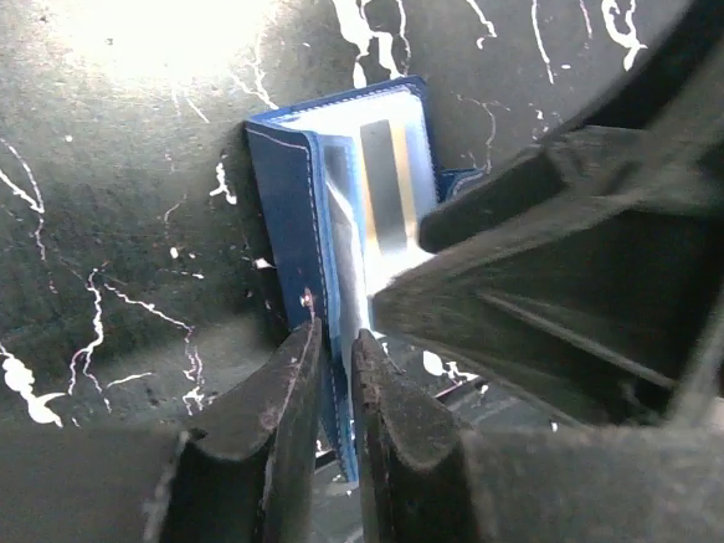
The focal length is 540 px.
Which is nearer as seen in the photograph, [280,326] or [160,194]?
[160,194]

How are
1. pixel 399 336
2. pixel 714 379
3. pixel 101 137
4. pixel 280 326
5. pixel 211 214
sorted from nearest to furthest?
pixel 714 379 < pixel 399 336 < pixel 101 137 < pixel 211 214 < pixel 280 326

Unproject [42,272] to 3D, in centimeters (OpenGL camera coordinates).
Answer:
(-11.2, 0.0, -18.3)

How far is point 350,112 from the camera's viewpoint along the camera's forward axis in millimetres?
204

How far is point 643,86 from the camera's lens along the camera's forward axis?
14.6 centimetres

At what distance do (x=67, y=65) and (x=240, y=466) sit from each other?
0.177m

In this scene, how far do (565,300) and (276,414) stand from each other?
76 millimetres

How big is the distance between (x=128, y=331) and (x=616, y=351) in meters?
0.166

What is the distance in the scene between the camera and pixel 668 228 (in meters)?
0.108

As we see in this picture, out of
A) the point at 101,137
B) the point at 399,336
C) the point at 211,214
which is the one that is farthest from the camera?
the point at 211,214

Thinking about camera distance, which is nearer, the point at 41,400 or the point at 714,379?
the point at 714,379

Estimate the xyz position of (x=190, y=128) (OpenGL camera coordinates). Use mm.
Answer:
(-62, 52, -192)

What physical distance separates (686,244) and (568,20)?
18.1cm

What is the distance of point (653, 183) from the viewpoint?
0.097 meters

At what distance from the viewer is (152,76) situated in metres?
0.183

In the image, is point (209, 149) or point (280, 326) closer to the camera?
point (209, 149)

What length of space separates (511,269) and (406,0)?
0.138m

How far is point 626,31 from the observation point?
0.264 m

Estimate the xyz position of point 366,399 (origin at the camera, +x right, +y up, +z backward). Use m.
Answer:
(0.001, -0.022, -0.094)

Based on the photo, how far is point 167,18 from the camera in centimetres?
18.1

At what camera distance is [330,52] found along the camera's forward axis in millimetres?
207

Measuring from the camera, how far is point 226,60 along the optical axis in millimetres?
192

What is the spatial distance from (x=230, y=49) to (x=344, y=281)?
0.105 m
